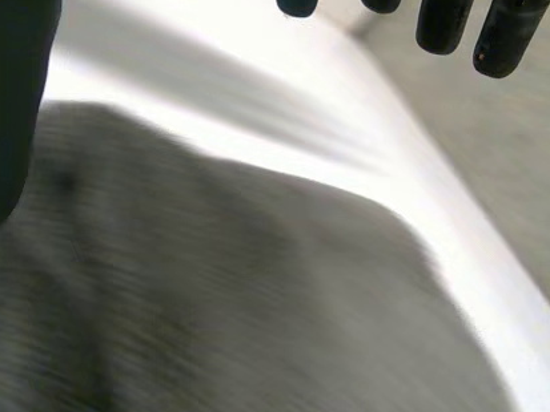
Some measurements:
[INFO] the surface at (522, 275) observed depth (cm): 64.7
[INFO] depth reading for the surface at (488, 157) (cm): 72.9
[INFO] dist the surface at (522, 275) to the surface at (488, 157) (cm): 17.5
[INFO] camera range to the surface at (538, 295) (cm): 63.6
